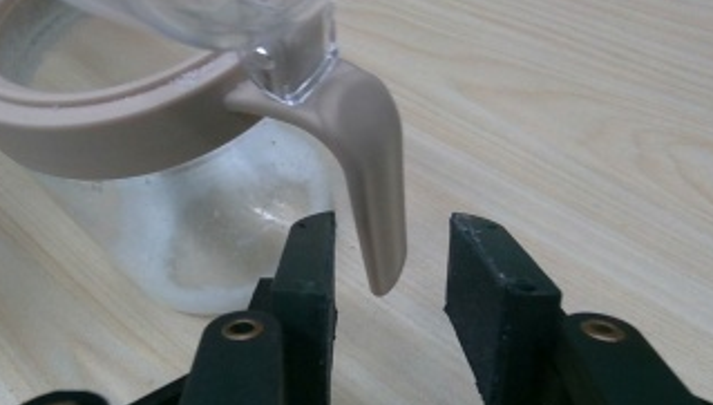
What is the depth value of the point at (591, 224)?
6.9 inches
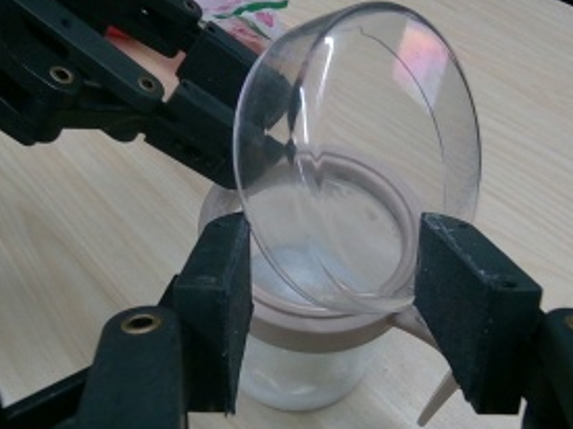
What is the depth value of the point at (286, 342)?
5.8 inches
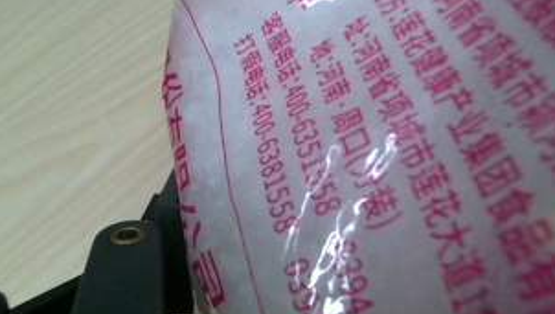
What is the depth value of the point at (168, 168)?
6.4 inches
